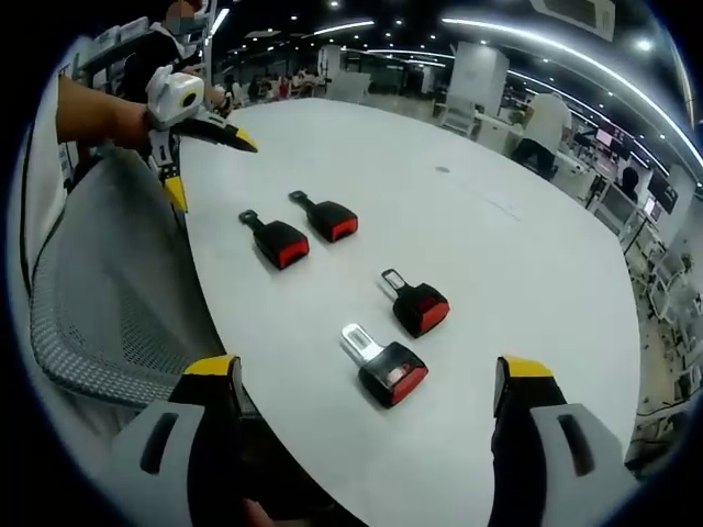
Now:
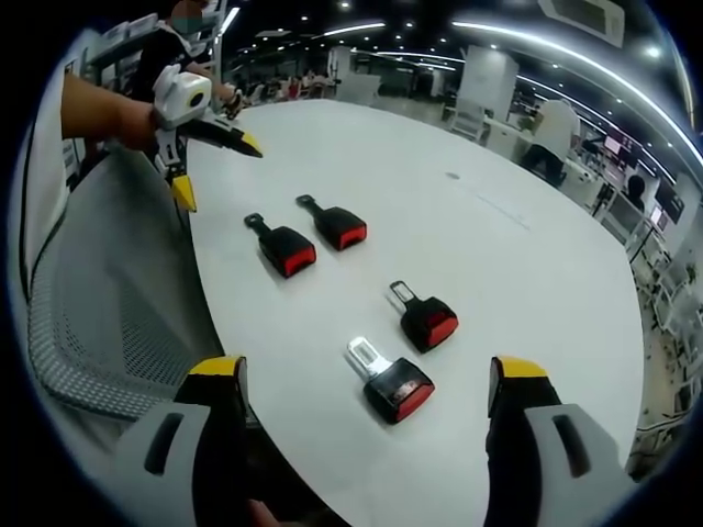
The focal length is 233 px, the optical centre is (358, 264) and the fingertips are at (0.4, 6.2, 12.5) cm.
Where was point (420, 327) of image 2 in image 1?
[412, 313]
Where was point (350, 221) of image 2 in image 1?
[342, 214]
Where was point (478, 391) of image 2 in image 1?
[472, 374]
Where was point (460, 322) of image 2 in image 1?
[451, 307]
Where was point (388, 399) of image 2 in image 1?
[382, 382]
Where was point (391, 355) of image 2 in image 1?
[384, 340]
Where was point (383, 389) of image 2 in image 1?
[378, 372]
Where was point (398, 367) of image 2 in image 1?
[391, 351]
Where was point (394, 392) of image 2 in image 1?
[388, 375]
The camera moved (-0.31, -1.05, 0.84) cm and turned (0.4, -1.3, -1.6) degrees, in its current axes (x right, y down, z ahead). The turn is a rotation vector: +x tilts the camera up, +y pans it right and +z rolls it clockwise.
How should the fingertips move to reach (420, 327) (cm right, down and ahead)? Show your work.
Same point in image 1: (412, 313)
Lens distortion: too large to triangulate
Depth by eye ≈ 22.8 cm
Right of the camera ≈ 6.3 cm
Down from the camera ≈ 6.5 cm
Offset = (right, down, depth) - fingertips = (6.3, 6.5, 22.8) - (0.4, 6.2, 12.5) = (5.9, 0.3, 10.3) cm
Between the fingers? no
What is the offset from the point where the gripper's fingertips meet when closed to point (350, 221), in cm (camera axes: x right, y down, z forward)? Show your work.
Same point in image 1: (342, 214)
Lens distortion: small
Corrected for the turn = (342, 214) rotated by (-0.4, 1.3, 1.6) degrees = (349, 215)
Parallax in y = 215 - 221 = -6 px, too small to triangulate
Depth by eye ≈ 33.0 cm
Right of the camera = (x - centre x) · depth / focal length = (350 - 358) · 33.0 / 233 = -1.1 cm
Down from the camera = (y - centre y) · depth / focal length = (221 - 264) · 33.0 / 233 = -6.1 cm
Offset = (right, down, depth) - fingertips = (-1.1, -6.1, 33.0) - (0.4, 6.2, 12.5) = (-1.5, -12.3, 20.5) cm
Between the fingers? no
